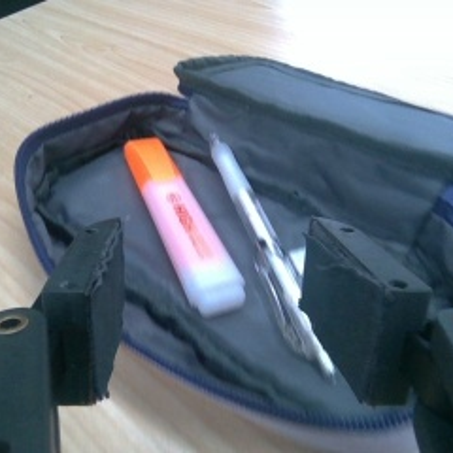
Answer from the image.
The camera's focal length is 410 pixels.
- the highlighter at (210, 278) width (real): 23 mm
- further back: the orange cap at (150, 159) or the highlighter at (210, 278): the orange cap
